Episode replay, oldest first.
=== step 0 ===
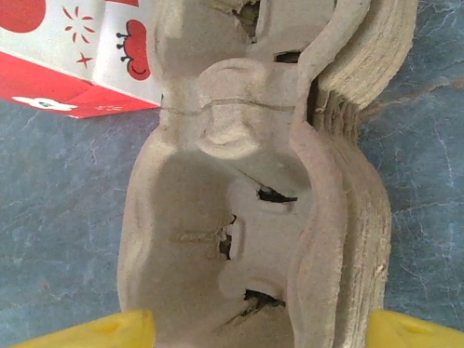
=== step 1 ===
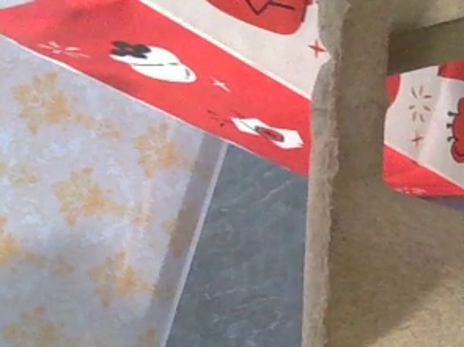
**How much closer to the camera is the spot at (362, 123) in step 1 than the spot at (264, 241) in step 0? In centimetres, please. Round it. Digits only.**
7

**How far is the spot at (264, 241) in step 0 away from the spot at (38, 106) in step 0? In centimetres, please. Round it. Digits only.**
21

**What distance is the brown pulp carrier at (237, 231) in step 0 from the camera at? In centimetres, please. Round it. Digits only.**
17

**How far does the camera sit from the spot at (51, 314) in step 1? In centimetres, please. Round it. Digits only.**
62

